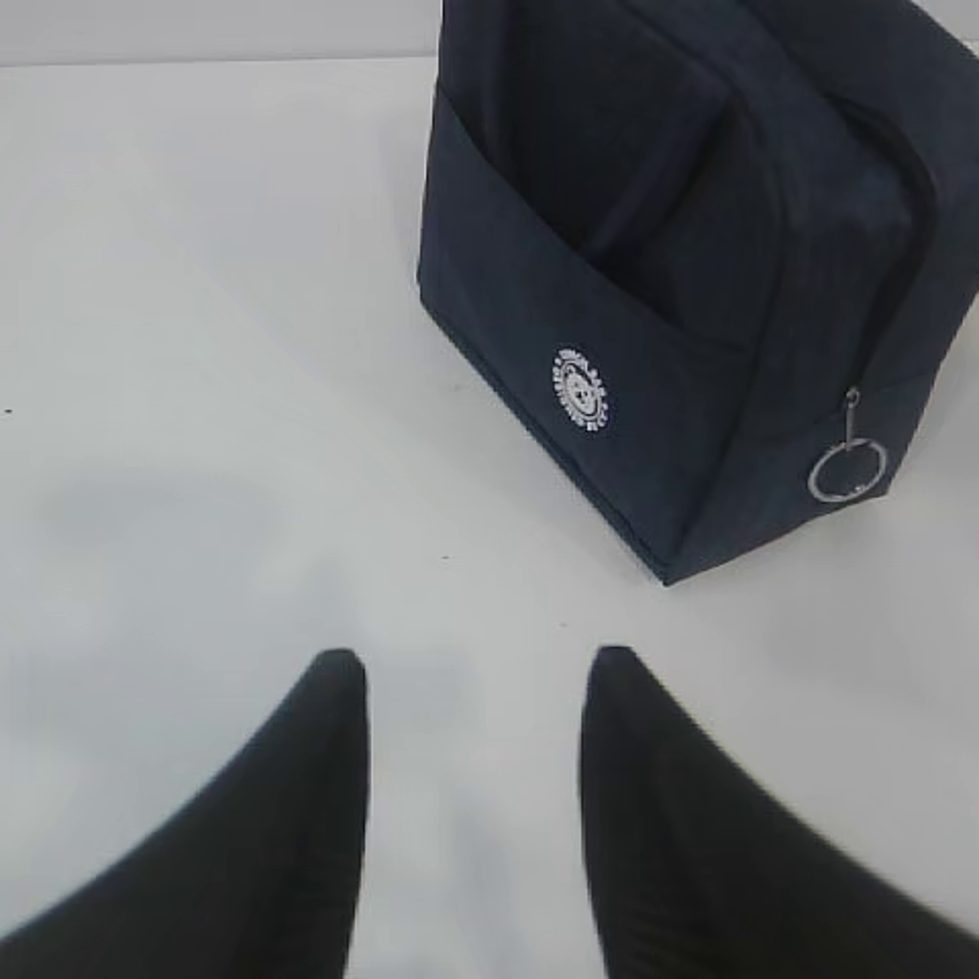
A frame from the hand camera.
<question>What's the planar correction from the current tool axis to the bag at pixel (714, 219)? Write numbers in words.</question>
<answer>right: seven centimetres, up: three centimetres</answer>
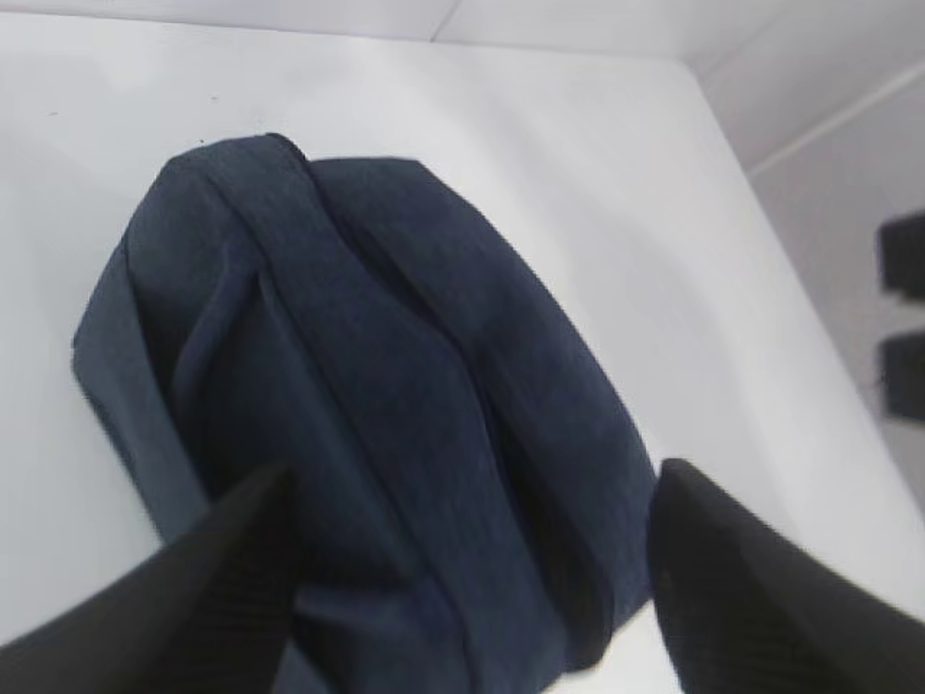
<question>What's the planar correction from the current tool axis to the bag at pixel (325, 318)? Write numbers in words.</question>
<answer>left: four centimetres, up: one centimetre</answer>
